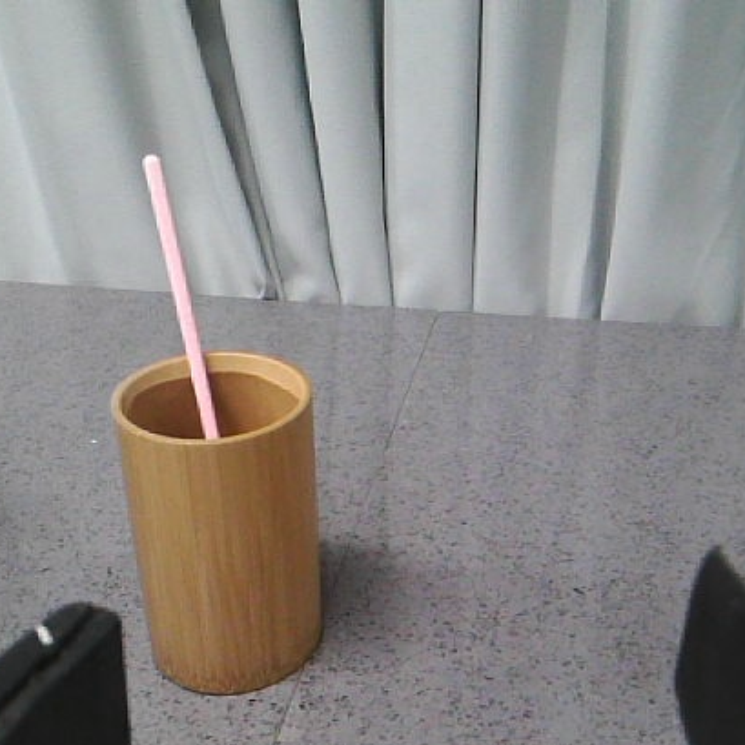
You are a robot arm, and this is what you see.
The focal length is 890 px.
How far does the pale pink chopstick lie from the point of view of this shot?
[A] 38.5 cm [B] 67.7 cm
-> A
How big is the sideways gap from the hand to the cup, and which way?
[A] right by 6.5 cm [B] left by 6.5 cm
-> B
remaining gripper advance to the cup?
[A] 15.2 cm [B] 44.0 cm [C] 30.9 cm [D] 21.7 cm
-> D
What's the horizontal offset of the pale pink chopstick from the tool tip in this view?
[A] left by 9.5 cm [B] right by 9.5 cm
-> A
